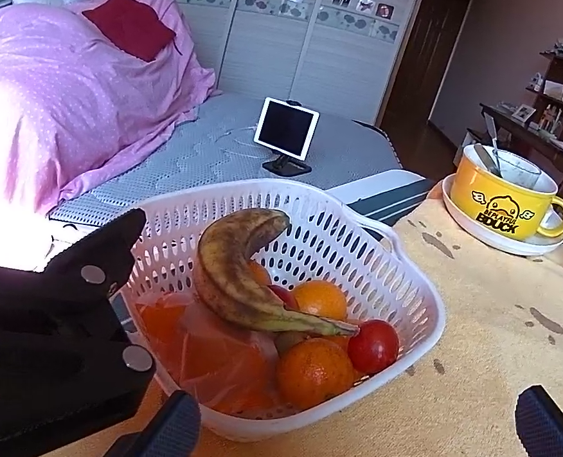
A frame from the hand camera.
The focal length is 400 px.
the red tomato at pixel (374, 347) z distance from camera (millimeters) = 194
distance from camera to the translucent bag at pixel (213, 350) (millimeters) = 179
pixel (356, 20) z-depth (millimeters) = 3149
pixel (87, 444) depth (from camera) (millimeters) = 166
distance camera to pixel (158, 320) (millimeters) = 186
